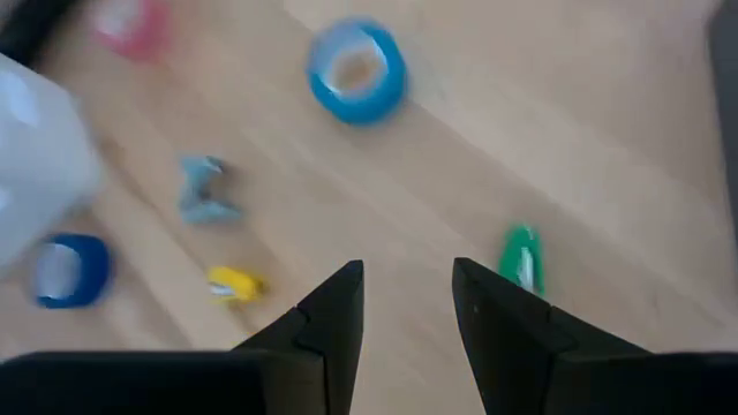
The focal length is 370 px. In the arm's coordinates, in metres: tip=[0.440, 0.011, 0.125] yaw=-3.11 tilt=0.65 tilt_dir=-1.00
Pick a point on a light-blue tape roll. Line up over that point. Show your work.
Light-blue tape roll: at (356, 70)
Going straight down, the gripper lands at: (463, 277)
Offset right in the picture ~ -0.066 m
Offset up in the picture ~ 0.145 m
Picture right, in the arm's axes = (cos(yaw), sin(yaw)) = (cos(-3.11), sin(-3.11)) = (-1.000, -0.032)
Picture up, in the arm's axes = (-sin(yaw), cos(yaw)) = (0.032, -1.000)
Move = offset right * picture right + offset up * picture up = -0.066 * (-1.000, -0.032) + 0.145 * (0.032, -1.000) = (0.071, -0.143) m
Goal = tip + move = (0.440, 0.011) + (0.071, -0.143) = (0.511, -0.132) m
Distance to move = sqrt(0.071**2 + (-0.143)**2) = 0.160 m
Lined up to begin with (within 0.02 m)? 0.160 >= 0.02, so no
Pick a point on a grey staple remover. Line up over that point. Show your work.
Grey staple remover: at (196, 188)
Going straight down, the gripper lands at: (463, 277)
Offset right in the picture ~ -0.185 m
Offset up in the picture ~ 0.065 m
Picture right, in the arm's axes = (cos(yaw), sin(yaw)) = (cos(-3.11), sin(-3.11)) = (-1.000, -0.032)
Picture up, in the arm's axes = (-sin(yaw), cos(yaw)) = (0.032, -1.000)
Move = offset right * picture right + offset up * picture up = -0.185 * (-1.000, -0.032) + 0.065 * (0.032, -1.000) = (0.187, -0.059) m
Goal = tip + move = (0.440, 0.011) + (0.187, -0.059) = (0.627, -0.048) m
Distance to move = sqrt(0.187**2 + (-0.059)**2) = 0.196 m
Lined up to begin with (within 0.02 m)? 0.196 >= 0.02, so no
